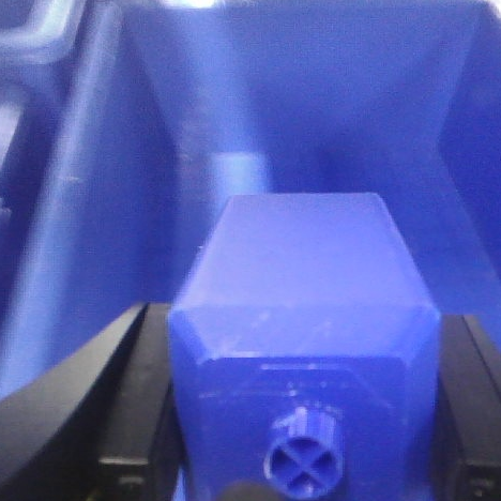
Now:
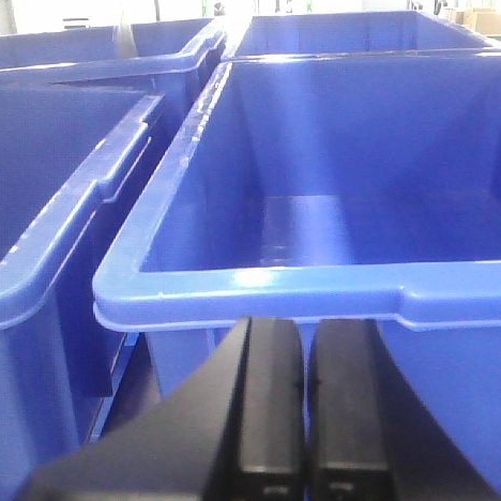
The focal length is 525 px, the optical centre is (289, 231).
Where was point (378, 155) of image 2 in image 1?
[312, 111]
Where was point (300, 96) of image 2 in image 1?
[214, 44]
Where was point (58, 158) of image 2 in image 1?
out of view
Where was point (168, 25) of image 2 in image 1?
out of view
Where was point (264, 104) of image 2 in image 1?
[169, 53]
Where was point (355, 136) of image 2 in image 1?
[285, 90]
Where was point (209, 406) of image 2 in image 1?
on the gripper
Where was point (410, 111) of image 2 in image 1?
[351, 63]
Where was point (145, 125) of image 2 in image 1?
out of view
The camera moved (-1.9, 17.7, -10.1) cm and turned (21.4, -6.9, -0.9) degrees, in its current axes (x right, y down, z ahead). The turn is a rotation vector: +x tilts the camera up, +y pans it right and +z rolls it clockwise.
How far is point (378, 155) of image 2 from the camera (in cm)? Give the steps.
Same point in image 1: (312, 111)
Lens distortion: small
Without the rotation = (312, 111) rotated by (-21.4, 6.9, 0.9) degrees = (376, 311)
Disparity in y = 311 - 155 = 156 px
Pixels from centre = 311 - 231 = 80 px
Depth = (focal length * move down - pixels from centre * move ahead) / disparity = (525 * 17.7 - 80 * (-10.1)) / 156 = (9292.5 - (-808)) / 156 = 10100.5 / 156 = 64.7 cm
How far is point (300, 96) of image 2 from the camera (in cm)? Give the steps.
Same point in image 1: (214, 44)
Lens distortion: small
Without the rotation = (214, 44) rotated by (-21.4, 6.9, 0.9) degrees = (282, 248)
Disparity in y = 248 - 96 = 152 px
Pixels from centre = 248 - 231 = 17 px
Depth = (focal length * move down - pixels from centre * move ahead) / disparity = (525 * 17.7 - 17 * (-10.1)) / 152 = (9292.5 - (-171.7)) / 152 = 9464.2 / 152 = 62.3 cm
